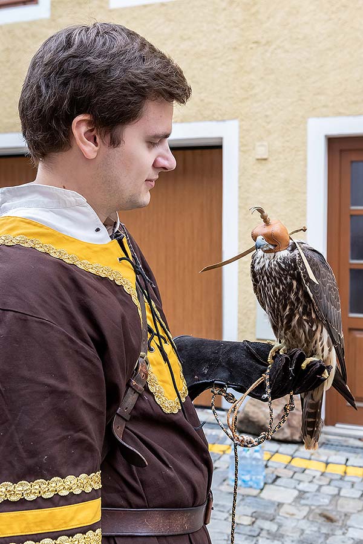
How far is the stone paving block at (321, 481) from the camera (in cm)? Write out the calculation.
Endpoints: (312, 480), (330, 480)
Real size ≈ 12.9 cm
Apparent size = 330 - 312 = 18 px
Focal length ≈ 560 px
Depth = focal length * real size / apparent size = 560 * 12.9 / 18 = 401.3 cm
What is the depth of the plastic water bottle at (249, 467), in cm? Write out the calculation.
Endpoints: (259, 445), (259, 490)
Real size ≈ 32.4 cm
Apparent size = 490 - 445 = 45 px
Depth = focal length * real size / apparent size = 560 * 32.4 / 45 = 403.2 cm
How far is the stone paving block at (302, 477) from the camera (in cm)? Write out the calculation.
Endpoints: (293, 476), (313, 478)
Real size ≈ 15.0 cm
Apparent size = sqrt((313 - 293)^2 + (478 - 476)^2) = 20 px
Depth = focal length * real size / apparent size = 560 * 15.0 / 20 = 420.0 cm
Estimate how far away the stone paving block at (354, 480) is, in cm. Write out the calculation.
Endpoints: (343, 479), (362, 481)
Real size ≈ 14.8 cm
Apparent size = sqrt((362 - 343)^2 + (481 - 479)^2) = 19 px
Depth = focal length * real size / apparent size = 560 * 14.8 / 19 = 436.2 cm
